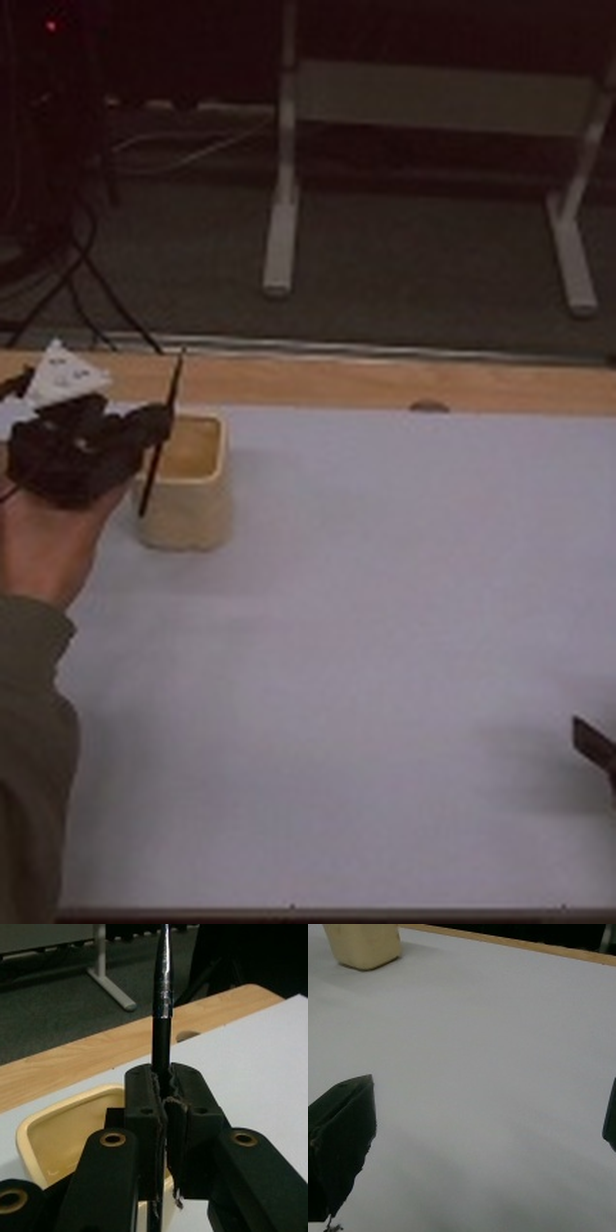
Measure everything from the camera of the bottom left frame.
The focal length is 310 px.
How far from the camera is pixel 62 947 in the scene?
2096mm

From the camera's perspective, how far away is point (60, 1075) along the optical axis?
39.2 cm

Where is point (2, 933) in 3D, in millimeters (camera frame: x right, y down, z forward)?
(-709, -676, 1394)

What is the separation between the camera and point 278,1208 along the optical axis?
0.054 metres

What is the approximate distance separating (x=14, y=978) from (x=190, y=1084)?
1944 millimetres

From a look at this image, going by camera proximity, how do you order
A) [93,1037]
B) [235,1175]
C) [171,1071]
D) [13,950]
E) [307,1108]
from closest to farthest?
1. [235,1175]
2. [171,1071]
3. [307,1108]
4. [93,1037]
5. [13,950]

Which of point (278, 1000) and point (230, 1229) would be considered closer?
point (230, 1229)

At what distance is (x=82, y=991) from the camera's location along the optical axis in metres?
1.724

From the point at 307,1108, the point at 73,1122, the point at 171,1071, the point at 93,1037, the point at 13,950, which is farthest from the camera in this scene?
the point at 13,950

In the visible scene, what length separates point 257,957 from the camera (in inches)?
51.53

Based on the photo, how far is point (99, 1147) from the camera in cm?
6.9

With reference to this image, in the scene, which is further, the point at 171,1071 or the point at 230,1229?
the point at 171,1071

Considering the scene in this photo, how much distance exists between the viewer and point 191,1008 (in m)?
0.543

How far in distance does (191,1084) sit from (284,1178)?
0.131 ft

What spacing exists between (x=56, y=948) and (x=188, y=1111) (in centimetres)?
230.5

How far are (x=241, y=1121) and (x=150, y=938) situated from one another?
2.318 meters

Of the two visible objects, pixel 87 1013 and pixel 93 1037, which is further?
pixel 87 1013

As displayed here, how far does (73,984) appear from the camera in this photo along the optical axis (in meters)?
1.775

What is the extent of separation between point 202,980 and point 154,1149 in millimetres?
1494

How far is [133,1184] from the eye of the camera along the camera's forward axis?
0.059 m

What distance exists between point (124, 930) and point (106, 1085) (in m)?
2.302

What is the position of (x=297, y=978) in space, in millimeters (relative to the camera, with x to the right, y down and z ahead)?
(511, -355, 1148)

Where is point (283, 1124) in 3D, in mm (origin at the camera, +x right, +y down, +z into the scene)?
(141, 51, 351)
